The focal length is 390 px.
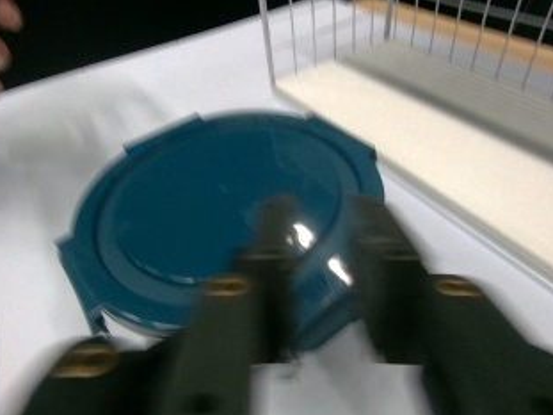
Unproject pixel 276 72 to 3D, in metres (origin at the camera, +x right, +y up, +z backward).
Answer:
(0.000, 0.147, -0.421)

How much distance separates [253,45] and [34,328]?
39.7 centimetres

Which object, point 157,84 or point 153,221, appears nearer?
point 153,221

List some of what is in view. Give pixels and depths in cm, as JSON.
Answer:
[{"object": "container lid", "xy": [208, 211], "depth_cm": 17.5}]

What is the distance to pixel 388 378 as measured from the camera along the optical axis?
180 mm

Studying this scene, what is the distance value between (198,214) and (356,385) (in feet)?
0.35

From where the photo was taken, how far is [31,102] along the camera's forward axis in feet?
1.41

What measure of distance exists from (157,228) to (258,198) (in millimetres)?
47

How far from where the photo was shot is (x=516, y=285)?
0.682 feet

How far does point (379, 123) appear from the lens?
31.0cm

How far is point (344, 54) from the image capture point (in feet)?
1.41

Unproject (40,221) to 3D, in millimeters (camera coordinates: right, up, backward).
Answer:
(-175, -11, -287)

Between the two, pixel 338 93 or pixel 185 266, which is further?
pixel 338 93

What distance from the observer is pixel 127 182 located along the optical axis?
19.8 cm

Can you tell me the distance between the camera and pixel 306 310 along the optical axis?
0.12 m

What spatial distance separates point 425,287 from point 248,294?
33 mm

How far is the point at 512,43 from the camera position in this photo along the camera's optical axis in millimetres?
400

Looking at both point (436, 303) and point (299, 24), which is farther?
point (299, 24)
